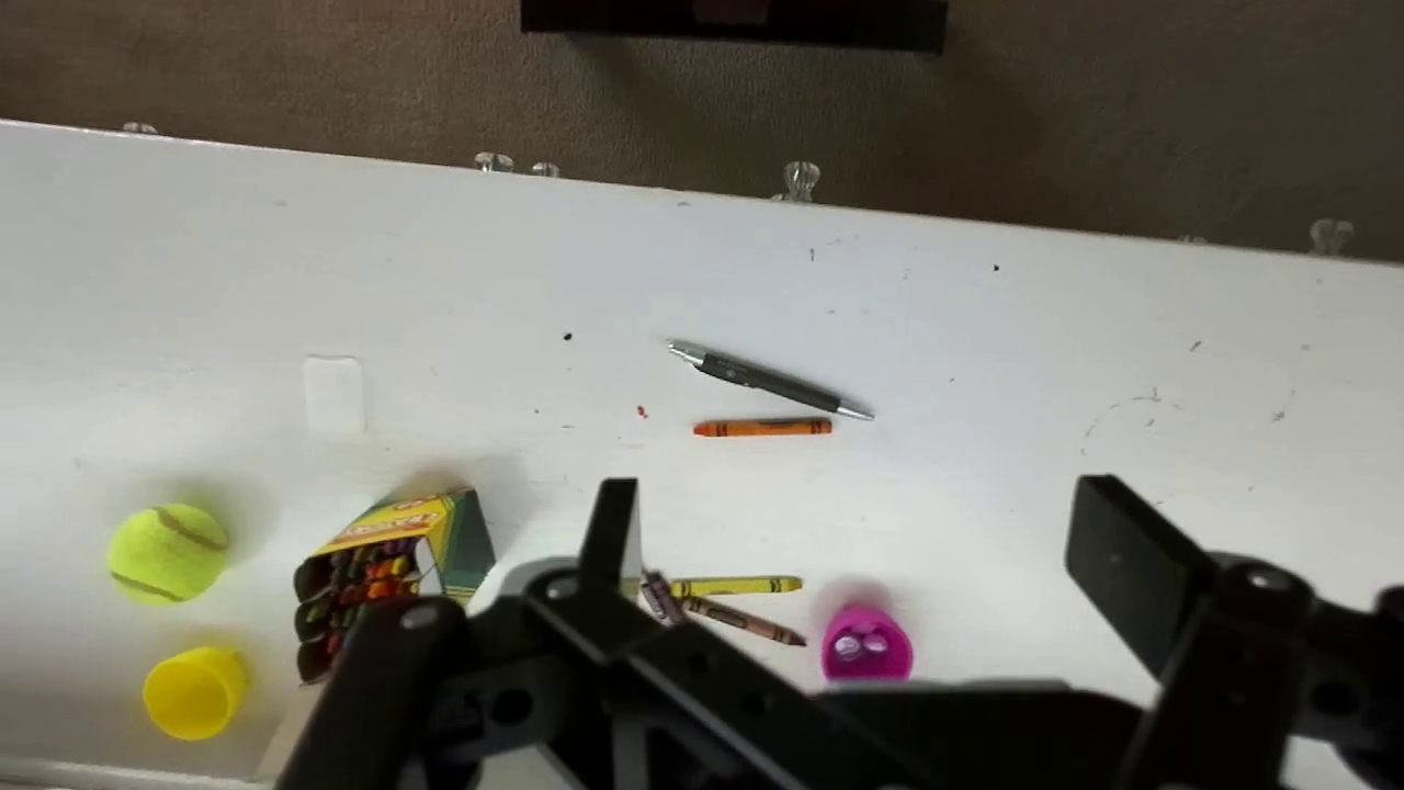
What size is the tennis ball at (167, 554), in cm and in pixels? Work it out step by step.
True span ≈ 6.3 cm
Edge pixels: (167, 504), (167, 604)
Span in the image = 604 - 504 = 100 px
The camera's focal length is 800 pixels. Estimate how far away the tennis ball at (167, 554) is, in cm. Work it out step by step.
Distance from the camera = focal length * true span / span in the image = 800 * 6.3 / 100 = 50.4 cm
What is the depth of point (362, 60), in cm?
140.9
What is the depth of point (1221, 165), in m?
1.402
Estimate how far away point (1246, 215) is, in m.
1.423
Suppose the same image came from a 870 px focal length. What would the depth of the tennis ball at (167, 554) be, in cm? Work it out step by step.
Distance from the camera = focal length * true span / span in the image = 870 * 6.3 / 100 = 54.8 cm
